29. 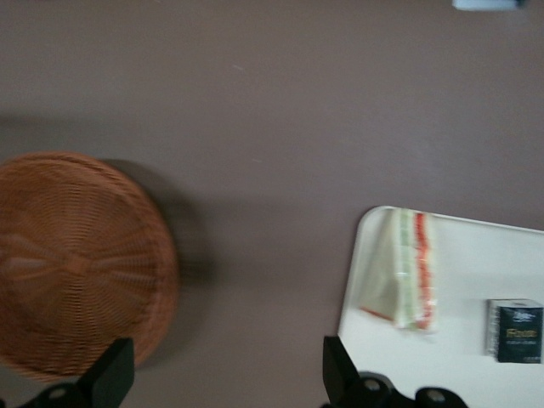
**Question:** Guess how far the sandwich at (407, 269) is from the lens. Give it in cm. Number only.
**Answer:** 39.7

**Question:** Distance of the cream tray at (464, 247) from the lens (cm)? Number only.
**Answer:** 41.9

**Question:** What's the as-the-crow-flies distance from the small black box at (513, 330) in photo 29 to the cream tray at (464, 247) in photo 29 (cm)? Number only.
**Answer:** 11.3

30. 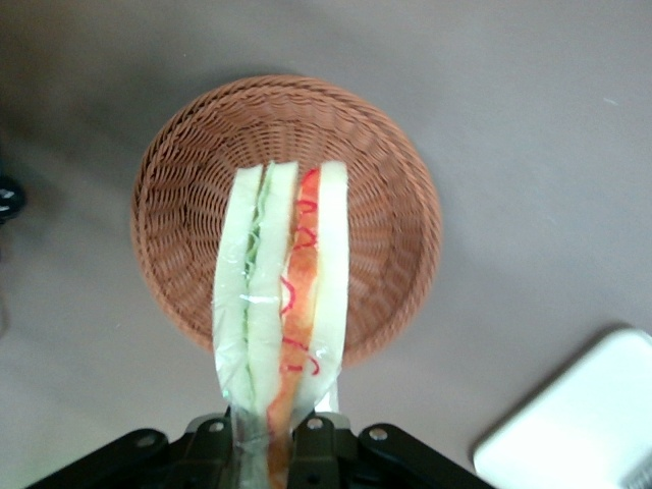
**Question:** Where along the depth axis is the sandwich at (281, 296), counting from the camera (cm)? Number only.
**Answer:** 13.4

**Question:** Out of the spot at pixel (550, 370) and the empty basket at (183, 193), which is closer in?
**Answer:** empty basket at (183, 193)

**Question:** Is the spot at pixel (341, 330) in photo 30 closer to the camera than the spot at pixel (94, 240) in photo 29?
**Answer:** yes

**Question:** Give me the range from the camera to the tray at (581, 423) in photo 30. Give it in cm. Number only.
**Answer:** 48.4

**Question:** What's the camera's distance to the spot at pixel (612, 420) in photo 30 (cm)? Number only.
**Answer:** 48.1

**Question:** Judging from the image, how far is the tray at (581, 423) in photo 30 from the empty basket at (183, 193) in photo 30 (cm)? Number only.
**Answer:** 53.9

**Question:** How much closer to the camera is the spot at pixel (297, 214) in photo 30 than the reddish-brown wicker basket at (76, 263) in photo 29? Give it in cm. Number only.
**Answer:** 29.5

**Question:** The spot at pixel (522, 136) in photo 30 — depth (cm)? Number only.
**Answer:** 38.5

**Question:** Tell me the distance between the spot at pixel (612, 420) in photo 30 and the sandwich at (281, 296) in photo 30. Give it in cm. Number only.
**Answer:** 53.8

